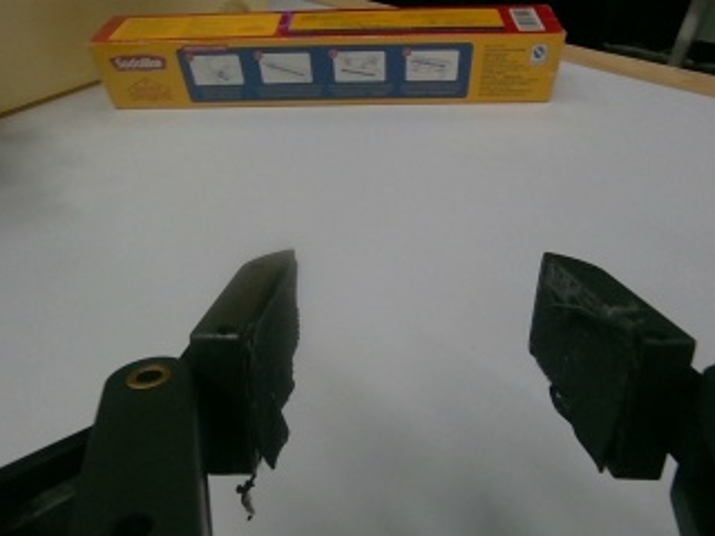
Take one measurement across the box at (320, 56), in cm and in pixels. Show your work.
Real size: about 33.3 cm
Opposite edges: (95, 59), (559, 53)
Apparent size = sqrt((559 - 95)^2 + (59 - 53)^2) = 464 px
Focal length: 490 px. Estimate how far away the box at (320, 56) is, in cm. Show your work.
Depth = focal length * real size / apparent size = 490 * 33.3 / 464 = 35.2 cm
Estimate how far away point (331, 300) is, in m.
0.233
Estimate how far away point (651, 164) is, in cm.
30.5
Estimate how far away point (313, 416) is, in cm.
19.0
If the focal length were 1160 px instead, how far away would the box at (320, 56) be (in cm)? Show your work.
Depth = focal length * real size / apparent size = 1160 * 33.3 / 464 = 83.2 cm
